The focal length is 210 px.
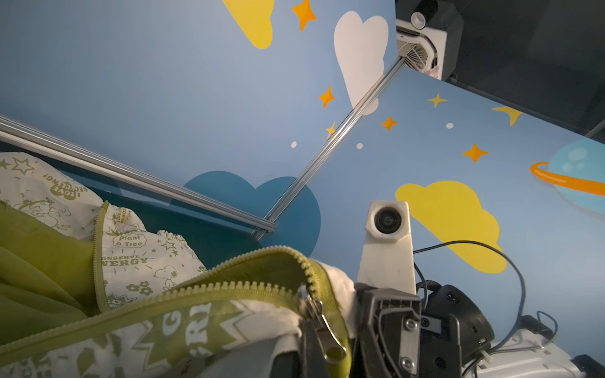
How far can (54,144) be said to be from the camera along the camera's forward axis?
380 mm

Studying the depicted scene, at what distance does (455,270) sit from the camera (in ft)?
2.098

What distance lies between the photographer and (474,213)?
0.649 metres

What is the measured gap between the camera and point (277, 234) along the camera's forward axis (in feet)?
3.093

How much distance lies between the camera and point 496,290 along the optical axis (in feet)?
1.936

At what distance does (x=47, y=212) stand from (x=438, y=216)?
3.007ft

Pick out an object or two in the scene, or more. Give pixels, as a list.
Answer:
- metal zipper slider [311, 304]

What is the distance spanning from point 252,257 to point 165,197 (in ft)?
2.036

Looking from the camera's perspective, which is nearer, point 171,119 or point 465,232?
point 171,119

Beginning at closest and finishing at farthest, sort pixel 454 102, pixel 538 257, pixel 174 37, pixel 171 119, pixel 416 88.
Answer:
pixel 174 37
pixel 171 119
pixel 538 257
pixel 454 102
pixel 416 88

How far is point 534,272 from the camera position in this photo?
56.5cm

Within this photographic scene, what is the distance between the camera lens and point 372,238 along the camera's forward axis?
0.184 meters

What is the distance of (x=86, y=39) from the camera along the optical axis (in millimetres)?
354

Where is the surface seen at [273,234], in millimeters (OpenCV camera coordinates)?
(-110, 108, 953)

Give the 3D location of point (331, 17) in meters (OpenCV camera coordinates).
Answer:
(0.093, -0.488, 0.576)

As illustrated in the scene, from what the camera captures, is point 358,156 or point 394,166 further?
point 358,156

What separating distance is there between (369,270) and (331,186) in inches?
28.19

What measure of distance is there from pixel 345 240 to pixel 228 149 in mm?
508
